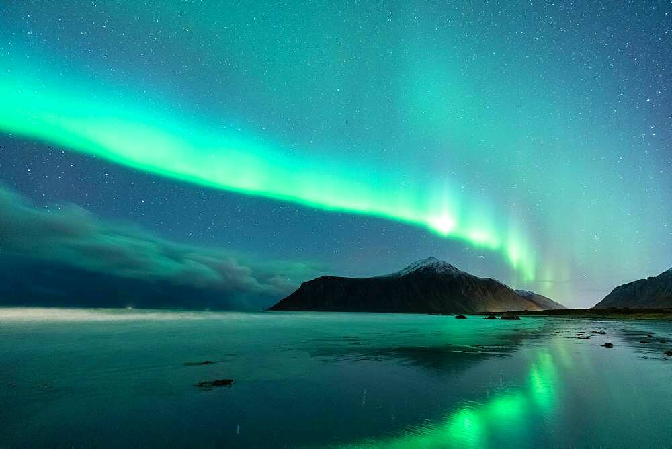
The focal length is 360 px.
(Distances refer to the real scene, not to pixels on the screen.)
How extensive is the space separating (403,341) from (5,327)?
85009mm

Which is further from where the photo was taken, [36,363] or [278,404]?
[36,363]

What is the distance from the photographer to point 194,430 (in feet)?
44.5

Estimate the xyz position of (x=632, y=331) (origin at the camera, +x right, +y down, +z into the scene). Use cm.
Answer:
(5585, 2018, 6756)

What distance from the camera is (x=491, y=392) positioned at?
19297mm

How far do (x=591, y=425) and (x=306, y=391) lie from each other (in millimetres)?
13136

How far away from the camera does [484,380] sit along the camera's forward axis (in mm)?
22359

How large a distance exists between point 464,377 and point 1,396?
2612 cm

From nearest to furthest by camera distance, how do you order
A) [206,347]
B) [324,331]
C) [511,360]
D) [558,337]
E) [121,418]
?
[121,418] < [511,360] < [206,347] < [558,337] < [324,331]

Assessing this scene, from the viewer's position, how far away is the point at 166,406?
16859 millimetres

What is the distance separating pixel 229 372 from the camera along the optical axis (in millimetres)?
25547

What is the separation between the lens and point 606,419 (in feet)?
48.7

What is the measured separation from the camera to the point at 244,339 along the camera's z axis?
52906 mm

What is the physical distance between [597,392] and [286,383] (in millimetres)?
17545

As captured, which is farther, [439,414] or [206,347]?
[206,347]

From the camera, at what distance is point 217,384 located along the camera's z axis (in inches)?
833

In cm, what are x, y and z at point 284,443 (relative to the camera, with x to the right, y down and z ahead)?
(-175, 746, 1223)

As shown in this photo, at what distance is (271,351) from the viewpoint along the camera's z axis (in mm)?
38688

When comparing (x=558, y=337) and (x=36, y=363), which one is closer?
(x=36, y=363)

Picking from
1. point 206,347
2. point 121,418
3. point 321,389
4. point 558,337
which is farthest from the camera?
point 558,337

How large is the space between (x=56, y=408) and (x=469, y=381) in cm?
2184

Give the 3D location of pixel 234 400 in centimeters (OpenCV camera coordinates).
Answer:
(-502, 872, 1781)

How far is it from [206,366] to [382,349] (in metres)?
20.3
